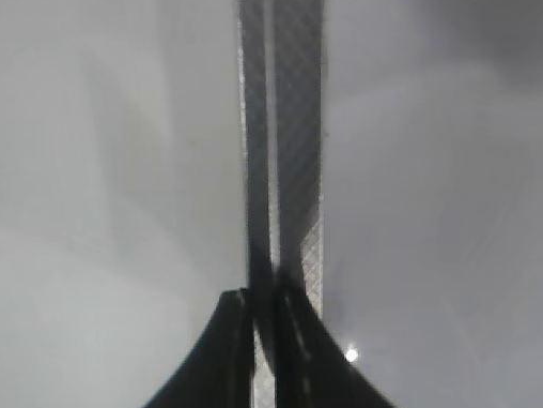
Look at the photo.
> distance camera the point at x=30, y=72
Approx. 0.119 m.
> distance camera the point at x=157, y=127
Approx. 0.126 m.
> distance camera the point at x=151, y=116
Approx. 0.124 m.
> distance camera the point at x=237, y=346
Approx. 0.092 m.
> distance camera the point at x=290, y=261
Approx. 0.122 m.
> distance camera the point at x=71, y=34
Approx. 0.116 m.
